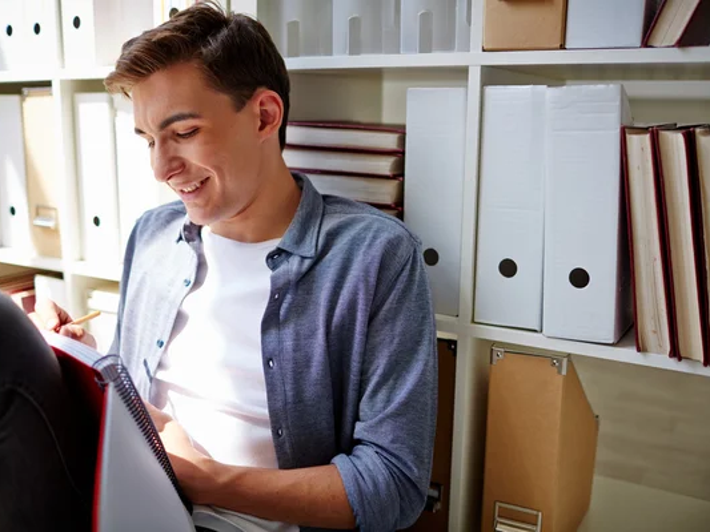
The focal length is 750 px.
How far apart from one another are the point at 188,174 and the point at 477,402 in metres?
0.61

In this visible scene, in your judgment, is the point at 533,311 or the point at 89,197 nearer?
the point at 533,311

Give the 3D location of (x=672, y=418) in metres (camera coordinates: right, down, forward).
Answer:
(0.60, 0.29, 1.43)

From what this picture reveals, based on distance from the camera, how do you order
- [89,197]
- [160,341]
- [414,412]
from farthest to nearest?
[89,197] > [160,341] > [414,412]

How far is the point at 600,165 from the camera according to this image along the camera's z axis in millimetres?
1043

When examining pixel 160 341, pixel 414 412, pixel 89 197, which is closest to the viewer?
pixel 414 412

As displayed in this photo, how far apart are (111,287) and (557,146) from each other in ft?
3.59

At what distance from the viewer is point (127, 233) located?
1.58 m

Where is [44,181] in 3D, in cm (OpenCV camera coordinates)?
(-69, -19, 165)

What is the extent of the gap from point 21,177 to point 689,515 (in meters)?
1.55

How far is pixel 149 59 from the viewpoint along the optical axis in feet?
3.52

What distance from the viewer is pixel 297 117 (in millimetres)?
1466

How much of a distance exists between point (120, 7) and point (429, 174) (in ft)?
2.57

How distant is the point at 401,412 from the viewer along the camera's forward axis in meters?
1.02

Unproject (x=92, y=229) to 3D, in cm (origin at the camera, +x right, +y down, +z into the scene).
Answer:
(-57, -8, 161)

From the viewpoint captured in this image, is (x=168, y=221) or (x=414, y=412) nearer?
(x=414, y=412)

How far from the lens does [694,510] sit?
1409mm

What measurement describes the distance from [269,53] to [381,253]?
364 millimetres

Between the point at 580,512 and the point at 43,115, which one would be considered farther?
the point at 43,115

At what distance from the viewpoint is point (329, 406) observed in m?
1.08

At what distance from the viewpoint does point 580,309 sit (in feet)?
3.63

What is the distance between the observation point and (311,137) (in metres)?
1.34

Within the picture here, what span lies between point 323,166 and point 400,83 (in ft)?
1.09
